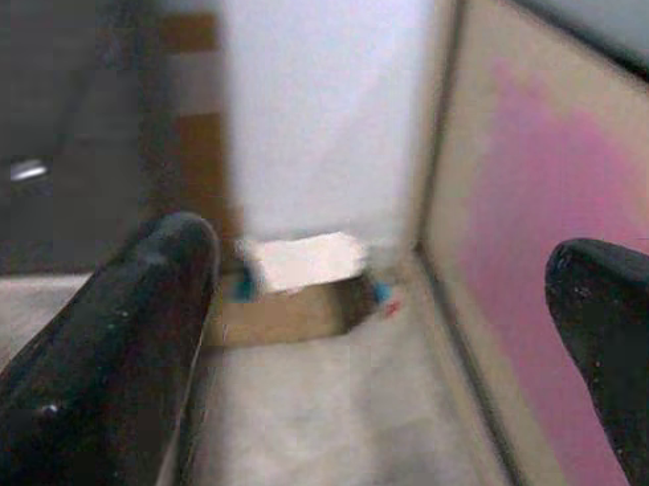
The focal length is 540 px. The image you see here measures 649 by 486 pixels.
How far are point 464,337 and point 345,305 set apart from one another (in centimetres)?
26.6

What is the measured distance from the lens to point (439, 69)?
960mm

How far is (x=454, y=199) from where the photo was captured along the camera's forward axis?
3.110 feet

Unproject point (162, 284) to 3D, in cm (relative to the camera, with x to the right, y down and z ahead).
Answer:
(-2.2, 0.6, 7.7)

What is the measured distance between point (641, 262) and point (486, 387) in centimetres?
84.9

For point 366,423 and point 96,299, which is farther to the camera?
point 366,423

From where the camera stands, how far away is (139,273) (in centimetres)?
7.6

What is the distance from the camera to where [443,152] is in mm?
995

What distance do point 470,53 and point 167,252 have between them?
34.19 inches

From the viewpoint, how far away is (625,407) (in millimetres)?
78

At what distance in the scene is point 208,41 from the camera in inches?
35.57

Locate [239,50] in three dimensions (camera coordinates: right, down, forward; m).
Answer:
(-0.145, -0.329, 0.918)

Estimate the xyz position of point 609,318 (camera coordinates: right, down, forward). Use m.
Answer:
(0.043, 0.011, 0.079)

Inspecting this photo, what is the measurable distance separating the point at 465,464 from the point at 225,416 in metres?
0.423

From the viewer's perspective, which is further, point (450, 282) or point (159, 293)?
point (450, 282)

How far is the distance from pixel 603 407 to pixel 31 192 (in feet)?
2.392

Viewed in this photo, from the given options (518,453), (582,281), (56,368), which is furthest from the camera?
(518,453)

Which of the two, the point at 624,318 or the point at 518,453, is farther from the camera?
the point at 518,453

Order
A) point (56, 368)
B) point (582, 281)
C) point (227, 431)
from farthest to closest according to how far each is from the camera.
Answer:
point (227, 431), point (582, 281), point (56, 368)

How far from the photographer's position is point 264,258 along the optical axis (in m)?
1.120

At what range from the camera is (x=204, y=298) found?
94 millimetres

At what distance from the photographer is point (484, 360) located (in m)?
0.872

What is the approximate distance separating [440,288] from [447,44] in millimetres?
460
